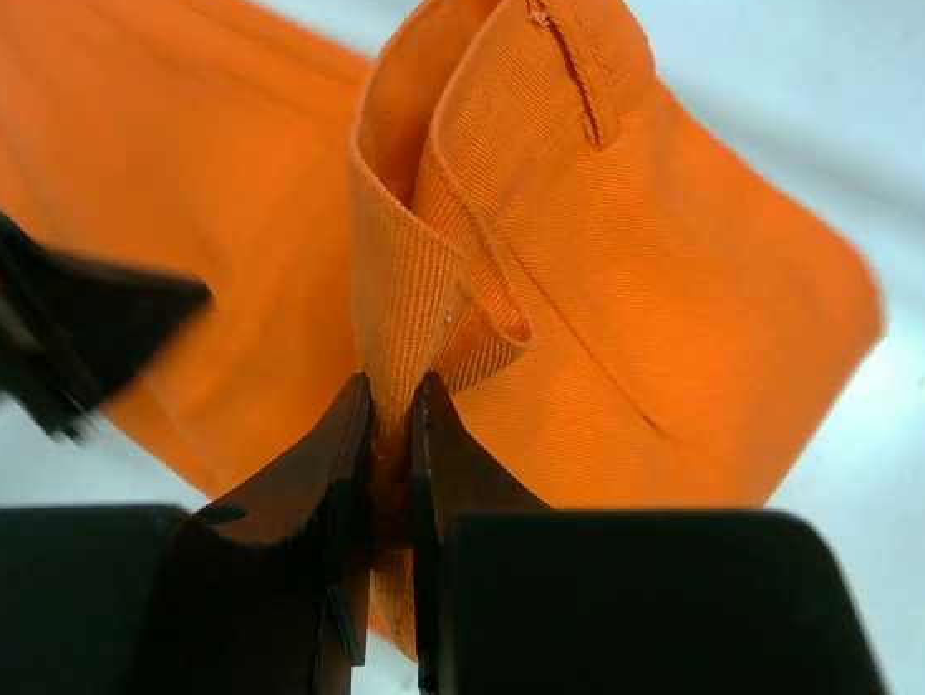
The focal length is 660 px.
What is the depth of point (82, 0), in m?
0.440
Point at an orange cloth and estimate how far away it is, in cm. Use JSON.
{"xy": [125, 135], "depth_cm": 41.4}
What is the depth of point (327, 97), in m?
0.394
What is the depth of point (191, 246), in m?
0.391
